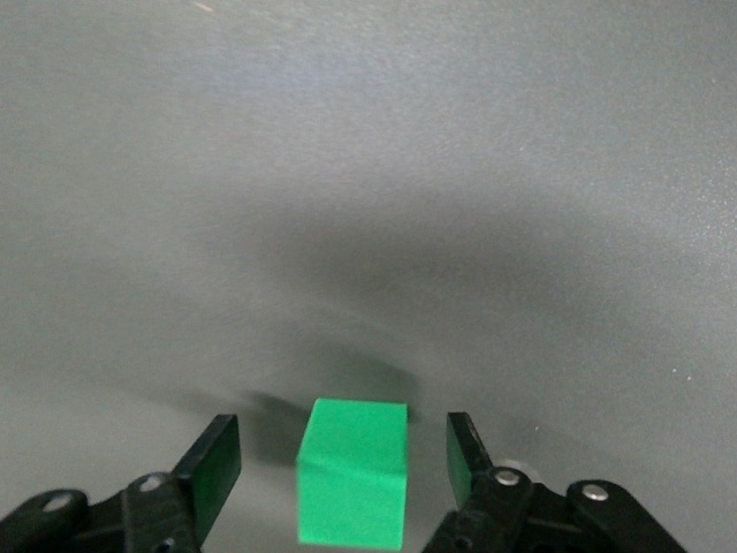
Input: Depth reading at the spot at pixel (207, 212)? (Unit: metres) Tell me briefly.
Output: Looks like 0.148 m.
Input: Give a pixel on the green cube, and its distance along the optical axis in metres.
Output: (354, 470), 0.133 m
